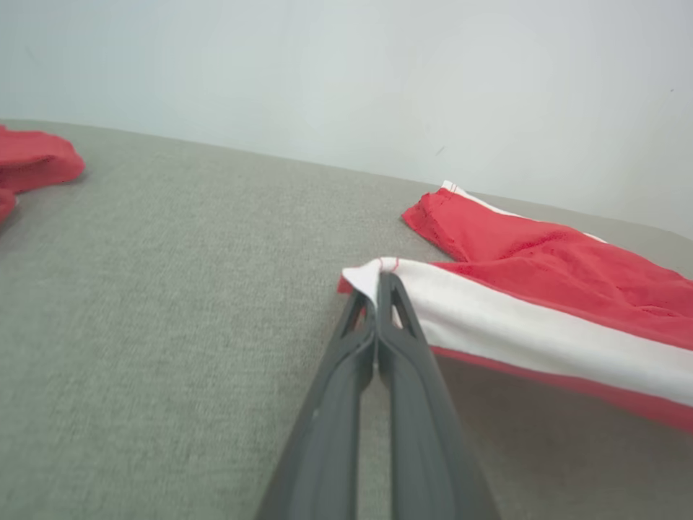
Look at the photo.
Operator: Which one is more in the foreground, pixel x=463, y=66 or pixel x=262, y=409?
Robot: pixel x=262, y=409
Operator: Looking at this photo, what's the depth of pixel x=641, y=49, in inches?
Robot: approximately 21.2 inches
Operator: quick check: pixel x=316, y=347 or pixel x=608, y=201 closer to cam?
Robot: pixel x=316, y=347
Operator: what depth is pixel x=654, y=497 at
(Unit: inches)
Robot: approximately 6.5 inches
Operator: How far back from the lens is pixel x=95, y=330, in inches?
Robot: approximately 7.1 inches
